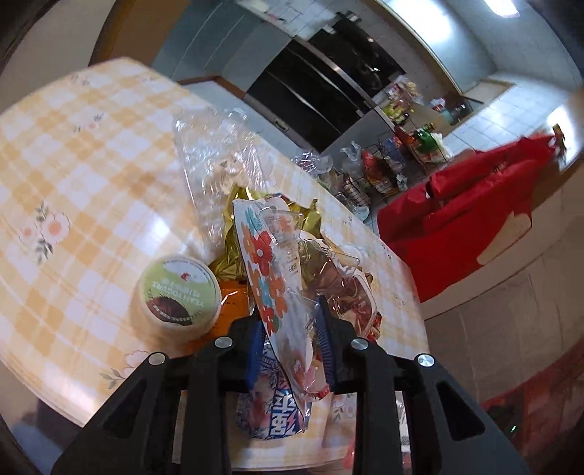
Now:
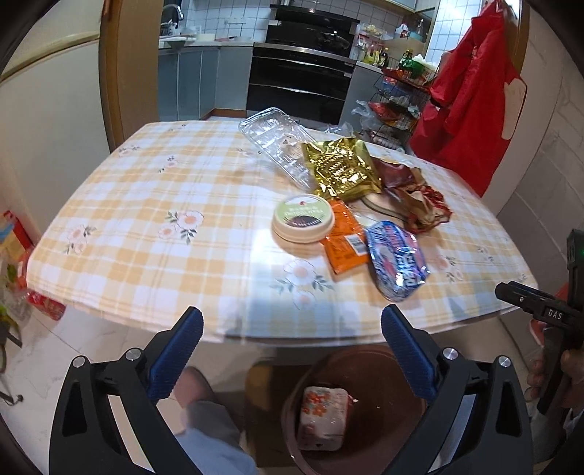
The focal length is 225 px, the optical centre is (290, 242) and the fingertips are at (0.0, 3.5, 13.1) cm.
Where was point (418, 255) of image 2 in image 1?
[306, 399]
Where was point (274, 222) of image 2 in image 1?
[137, 288]
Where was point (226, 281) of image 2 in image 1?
[57, 342]
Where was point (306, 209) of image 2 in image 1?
[183, 291]
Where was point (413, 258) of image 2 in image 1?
[296, 402]
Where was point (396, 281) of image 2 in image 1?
[259, 426]
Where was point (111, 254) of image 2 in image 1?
out of view
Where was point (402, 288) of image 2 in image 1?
[263, 435]
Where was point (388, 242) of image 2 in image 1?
[275, 373]
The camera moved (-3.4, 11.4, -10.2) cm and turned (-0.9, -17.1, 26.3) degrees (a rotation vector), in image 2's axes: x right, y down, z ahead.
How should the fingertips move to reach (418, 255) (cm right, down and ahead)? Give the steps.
Match in image 1: (306, 399)
Lens distortion: too large to triangulate
Depth ≈ 28.4 cm
Right of the camera ≈ 18.3 cm
Down from the camera ≈ 1.8 cm
Offset = (right, down, depth) - fingertips = (18.3, 1.8, 28.4) - (0.0, 3.5, 13.1) = (18.3, -1.7, 15.3) cm
Between the fingers? no
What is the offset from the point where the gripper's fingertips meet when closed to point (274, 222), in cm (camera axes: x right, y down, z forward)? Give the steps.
Match in image 1: (137, 288)
Lens distortion: too large to triangulate
Depth ≈ 31.0 cm
Right of the camera = (x - centre x) · depth / focal length = (274 - 290) · 31.0 / 225 = -2.2 cm
Down from the camera = (y - centre y) · depth / focal length = (222 - 242) · 31.0 / 225 = -2.8 cm
Offset = (right, down, depth) - fingertips = (-2.2, -2.8, 31.0) - (0.0, 3.5, 13.1) = (-2.2, -6.3, 17.9) cm
Between the fingers? no
